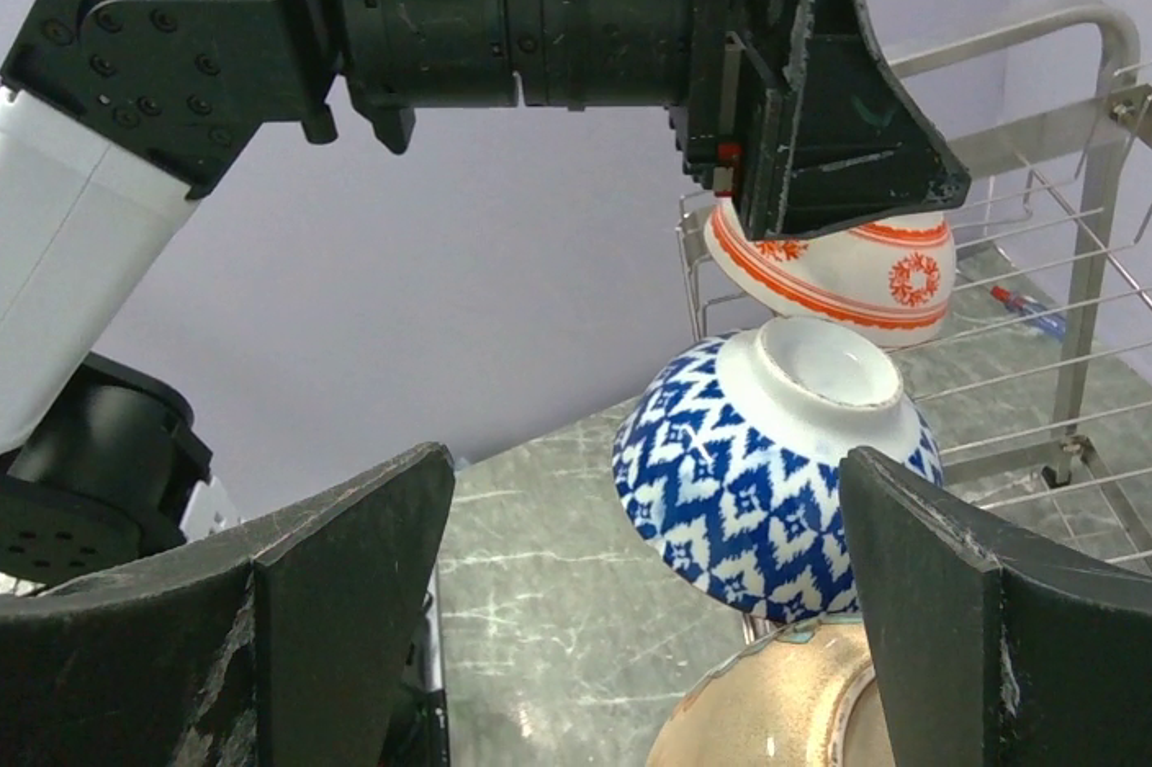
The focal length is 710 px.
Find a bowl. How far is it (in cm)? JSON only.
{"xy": [783, 394], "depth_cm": 20.8}
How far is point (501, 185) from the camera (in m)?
0.642
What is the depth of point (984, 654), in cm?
8.1
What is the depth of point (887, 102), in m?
0.220
